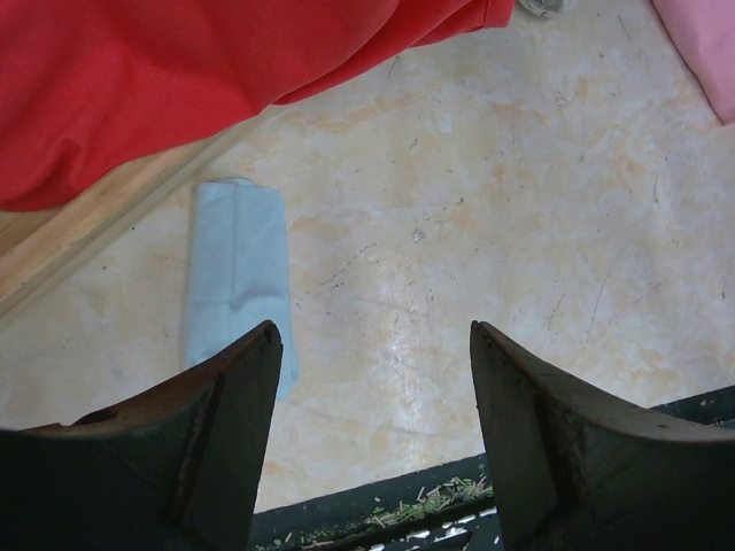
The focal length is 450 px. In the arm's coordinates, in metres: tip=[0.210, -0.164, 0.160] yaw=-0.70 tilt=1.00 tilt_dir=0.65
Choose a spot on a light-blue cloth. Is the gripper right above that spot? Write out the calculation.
Light-blue cloth: pixel (238, 272)
Where the gripper would land: (305, 325)
Gap right in the picture ≈ -0.043 m
Gap up in the picture ≈ 0.033 m
Picture right, in the arm's axes = (cos(yaw), sin(yaw)) = (cos(-0.70), sin(-0.70)) = (0.765, -0.644)
Picture up, in the arm's axes = (-sin(yaw), cos(yaw)) = (0.644, 0.765)
Move = gap right × picture right + gap up × picture up = -0.043 × (0.765, -0.644) + 0.033 × (0.644, 0.765) = (-0.012, 0.053) m
Goal = tip + move = (0.210, -0.164) + (-0.012, 0.053) = (0.198, -0.111) m
Length of the move = √((-0.012)² + 0.053²) = 0.054 m
Lined up (within 0.02 m)? 0.054 ≥ 0.02, so no
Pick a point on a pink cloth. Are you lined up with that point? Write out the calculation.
Pink cloth: pixel (701, 25)
Where the gripper would land: (305, 325)
Gap right in the picture ≈ 0.332 m
Gap up in the picture ≈ 0.255 m
Picture right, in the arm's axes = (cos(yaw), sin(yaw)) = (cos(-0.70), sin(-0.70)) = (0.765, -0.644)
Picture up, in the arm's axes = (-sin(yaw), cos(yaw)) = (0.644, 0.765)
Move = gap right × picture right + gap up × picture up = 0.332 × (0.765, -0.644) + 0.255 × (0.644, 0.765) = (0.418, -0.019) m
Goal = tip + move = (0.210, -0.164) + (0.418, -0.019) = (0.628, -0.183) m
Length of the move = √(0.418² + (-0.019)²) = 0.418 m
Lined up (within 0.02 m)? 0.418 ≥ 0.02, so no
